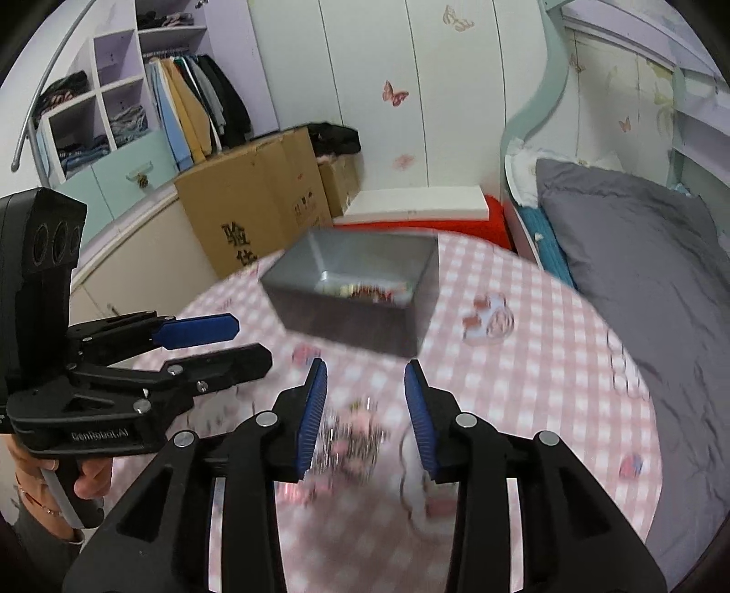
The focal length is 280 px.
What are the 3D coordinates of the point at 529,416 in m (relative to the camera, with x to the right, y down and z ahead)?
(0.121, 0.088, 0.169)

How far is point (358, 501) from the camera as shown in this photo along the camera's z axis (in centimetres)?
14.9

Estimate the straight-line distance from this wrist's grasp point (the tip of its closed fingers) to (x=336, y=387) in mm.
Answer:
103

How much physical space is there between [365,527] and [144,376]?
0.501 ft

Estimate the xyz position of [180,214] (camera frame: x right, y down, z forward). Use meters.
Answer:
(-0.696, -0.312, 0.877)

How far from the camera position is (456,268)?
306 millimetres

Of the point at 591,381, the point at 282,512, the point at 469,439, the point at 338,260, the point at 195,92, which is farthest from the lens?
the point at 195,92

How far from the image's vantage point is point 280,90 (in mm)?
1102

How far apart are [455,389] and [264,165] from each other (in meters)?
0.756

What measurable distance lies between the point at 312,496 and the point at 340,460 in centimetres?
3.4

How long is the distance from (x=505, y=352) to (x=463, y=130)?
4.083 feet

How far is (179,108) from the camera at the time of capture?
0.764 m

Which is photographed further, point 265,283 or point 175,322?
point 265,283

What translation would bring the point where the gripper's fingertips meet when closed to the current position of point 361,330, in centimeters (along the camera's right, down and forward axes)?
(-0.4, -0.9, 9.5)

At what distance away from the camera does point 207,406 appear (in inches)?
8.75

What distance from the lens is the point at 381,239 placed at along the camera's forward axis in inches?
10.62

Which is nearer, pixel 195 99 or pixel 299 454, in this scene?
pixel 299 454

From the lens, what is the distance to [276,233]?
86.4 centimetres

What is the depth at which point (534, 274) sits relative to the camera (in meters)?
0.278

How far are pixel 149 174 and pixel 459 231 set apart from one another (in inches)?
49.97

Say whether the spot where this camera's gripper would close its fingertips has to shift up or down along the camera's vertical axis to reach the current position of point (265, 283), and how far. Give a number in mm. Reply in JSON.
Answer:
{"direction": "up", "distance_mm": 48}

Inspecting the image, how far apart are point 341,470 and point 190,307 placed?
310 millimetres

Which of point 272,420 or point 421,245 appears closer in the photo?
point 272,420

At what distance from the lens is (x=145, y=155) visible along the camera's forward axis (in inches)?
28.87

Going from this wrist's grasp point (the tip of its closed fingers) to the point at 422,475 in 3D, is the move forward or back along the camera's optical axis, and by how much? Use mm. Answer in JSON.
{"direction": "forward", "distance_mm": 27}

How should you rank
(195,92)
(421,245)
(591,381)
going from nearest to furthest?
(591,381), (421,245), (195,92)

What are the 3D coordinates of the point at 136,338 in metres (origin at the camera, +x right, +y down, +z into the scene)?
(-0.140, 0.026, 0.131)
